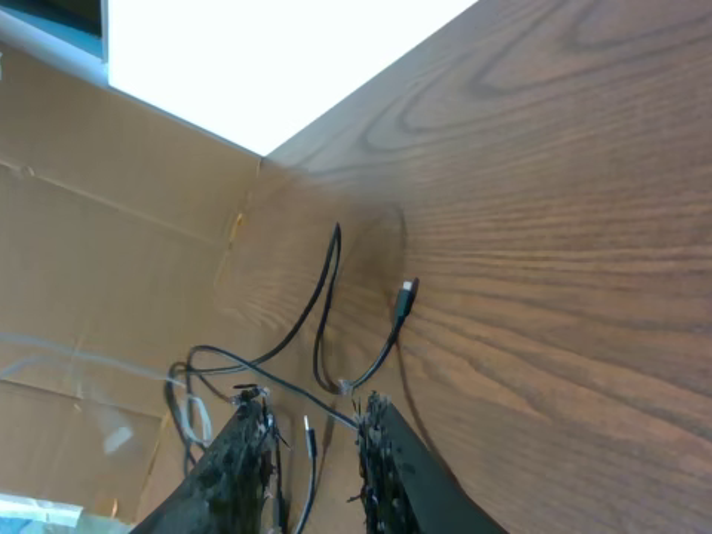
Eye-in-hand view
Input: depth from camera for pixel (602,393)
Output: 23.0 cm
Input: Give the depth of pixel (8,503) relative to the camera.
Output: 83.8 cm
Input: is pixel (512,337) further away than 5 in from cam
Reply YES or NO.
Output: YES
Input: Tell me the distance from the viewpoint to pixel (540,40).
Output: 36.1 cm
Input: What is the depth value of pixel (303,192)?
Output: 71.8 cm
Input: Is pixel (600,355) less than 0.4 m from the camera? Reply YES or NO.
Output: YES
